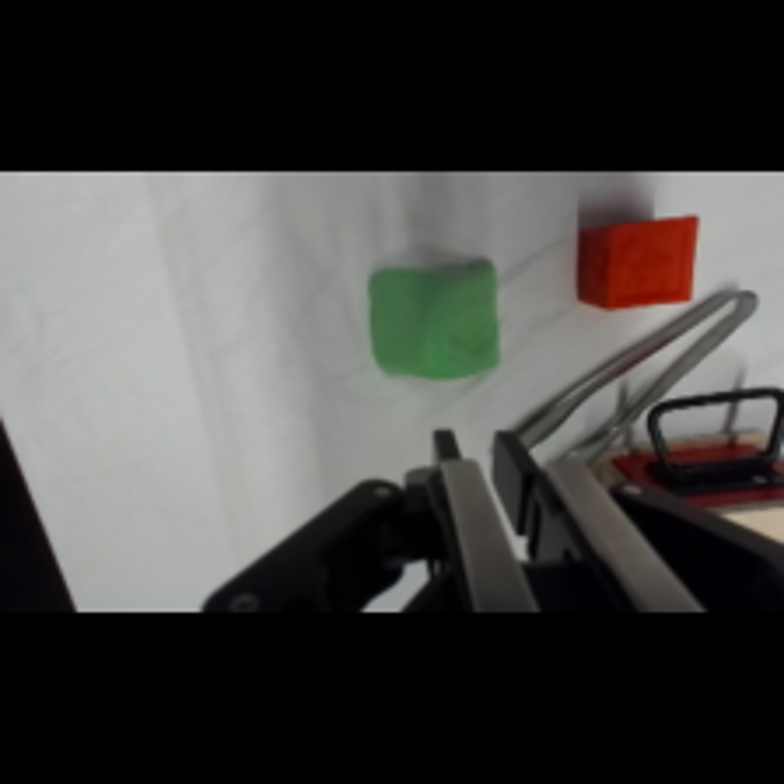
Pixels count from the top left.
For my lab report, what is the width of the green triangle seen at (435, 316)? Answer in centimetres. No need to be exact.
About 10 centimetres, judging by the image.
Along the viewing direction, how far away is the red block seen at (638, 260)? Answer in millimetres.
It's roughly 282 millimetres from the lens.
